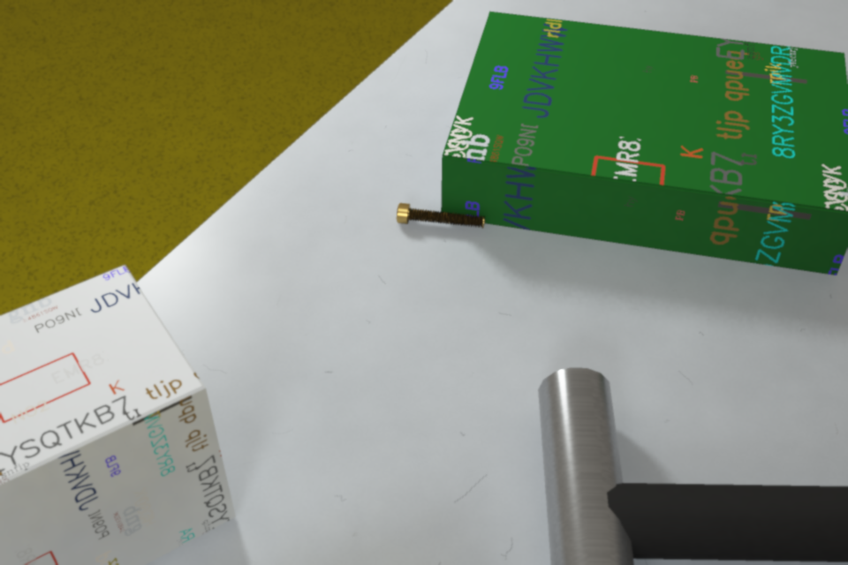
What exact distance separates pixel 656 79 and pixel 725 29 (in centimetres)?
12.1

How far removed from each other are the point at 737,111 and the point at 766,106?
15 mm

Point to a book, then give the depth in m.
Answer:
[654, 141], 0.461 m

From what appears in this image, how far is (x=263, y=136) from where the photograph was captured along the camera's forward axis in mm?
1859

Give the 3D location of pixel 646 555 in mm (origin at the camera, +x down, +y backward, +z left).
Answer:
(89, -347, -73)

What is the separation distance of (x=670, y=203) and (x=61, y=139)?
63.15 inches

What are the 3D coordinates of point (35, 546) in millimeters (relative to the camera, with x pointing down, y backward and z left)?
(80, -319, 117)

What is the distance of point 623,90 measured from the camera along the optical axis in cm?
48.8

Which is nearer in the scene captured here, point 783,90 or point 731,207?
point 731,207

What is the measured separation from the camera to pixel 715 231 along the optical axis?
45.1 cm

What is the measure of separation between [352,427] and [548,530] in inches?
3.43

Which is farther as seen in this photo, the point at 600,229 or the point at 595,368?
the point at 600,229

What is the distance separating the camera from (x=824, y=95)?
0.485m

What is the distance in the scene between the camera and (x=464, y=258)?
0.461m

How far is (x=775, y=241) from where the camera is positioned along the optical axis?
1.469ft

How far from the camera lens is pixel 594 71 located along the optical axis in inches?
19.61

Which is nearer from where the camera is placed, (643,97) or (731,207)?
(731,207)

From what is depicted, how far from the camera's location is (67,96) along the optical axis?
76.41 inches
